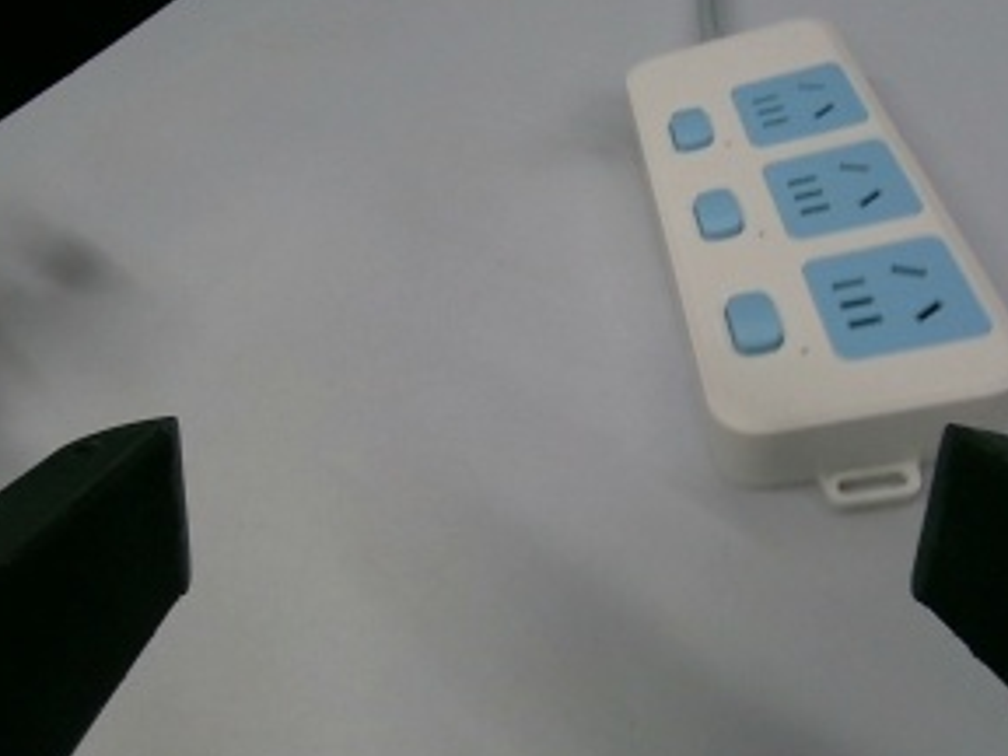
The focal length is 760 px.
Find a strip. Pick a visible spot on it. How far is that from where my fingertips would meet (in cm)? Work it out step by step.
Where the fingertips would meet: pixel (531, 429), depth ≈ 11.2 cm
Strip: pixel (824, 250), depth ≈ 20.0 cm
Forward = object depth - fingertip depth = 20.0 - 11.2 = 8.8 cm
Right of the fingertips ≈ 8.4 cm
Down from the fingertips ≈ -4.2 cm
Total distance = √(forward² + right² + down²) = √(8.8² + 8.4² + (-4.2)²) = 12.9 cm
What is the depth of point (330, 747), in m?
0.19
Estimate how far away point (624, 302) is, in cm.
24.7
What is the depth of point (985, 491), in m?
0.08
